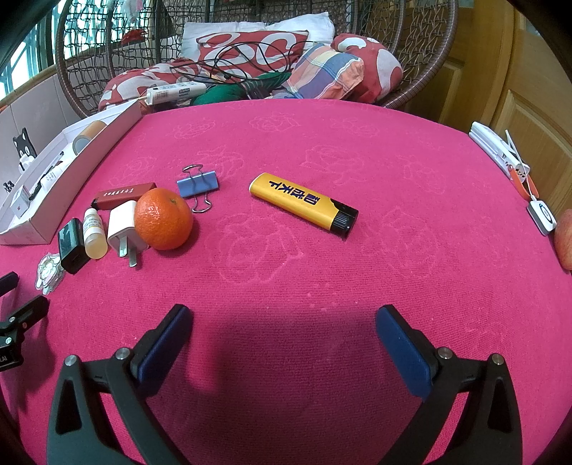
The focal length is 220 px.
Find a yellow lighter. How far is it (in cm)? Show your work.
Pixel: (304, 204)
Edges: (296, 216), (309, 189)
Apparent size = sqrt((309 - 296)^2 + (216 - 189)^2) = 30 px
Physical size ≈ 2.1 cm
Depth = focal length * physical size / apparent size = 220 * 2.1 / 30 = 15.4 cm
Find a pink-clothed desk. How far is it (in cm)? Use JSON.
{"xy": [358, 150], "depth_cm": 21.2}
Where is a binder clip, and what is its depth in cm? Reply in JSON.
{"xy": [197, 184], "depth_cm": 16.1}
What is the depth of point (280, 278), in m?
0.126
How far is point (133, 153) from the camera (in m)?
0.223
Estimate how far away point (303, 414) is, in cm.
8.2
